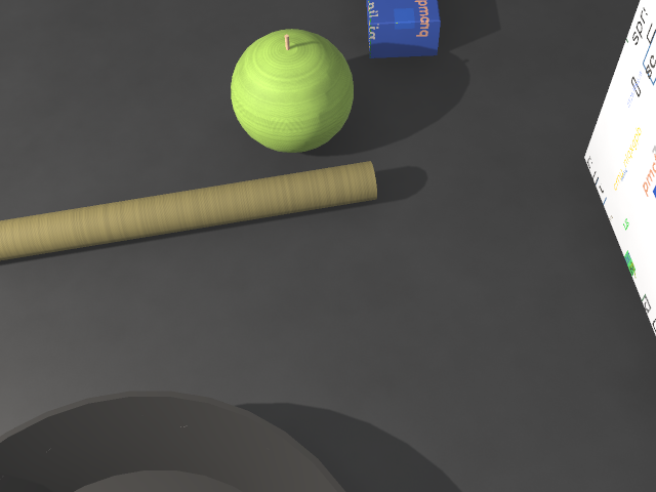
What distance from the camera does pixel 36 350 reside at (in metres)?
0.465

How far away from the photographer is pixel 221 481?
0.414 meters

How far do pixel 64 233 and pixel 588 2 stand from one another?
41.8 centimetres

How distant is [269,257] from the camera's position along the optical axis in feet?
1.624

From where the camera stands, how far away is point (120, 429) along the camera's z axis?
0.406 m

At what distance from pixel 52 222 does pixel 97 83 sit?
0.146 meters

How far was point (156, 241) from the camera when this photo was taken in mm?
505

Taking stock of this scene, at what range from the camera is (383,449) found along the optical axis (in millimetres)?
426

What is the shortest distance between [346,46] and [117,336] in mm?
275

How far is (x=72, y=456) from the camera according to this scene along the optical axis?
40.7 cm

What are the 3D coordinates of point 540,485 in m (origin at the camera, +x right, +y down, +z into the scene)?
(0.108, 0.122, 0.413)

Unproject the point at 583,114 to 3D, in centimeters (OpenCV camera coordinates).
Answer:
(17.3, -8.9, 55.0)

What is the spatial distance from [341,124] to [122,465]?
0.246 metres

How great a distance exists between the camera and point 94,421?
0.402m

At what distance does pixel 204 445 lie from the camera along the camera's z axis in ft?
1.337

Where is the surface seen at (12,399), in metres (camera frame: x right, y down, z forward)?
(-0.178, 0.087, 0.448)
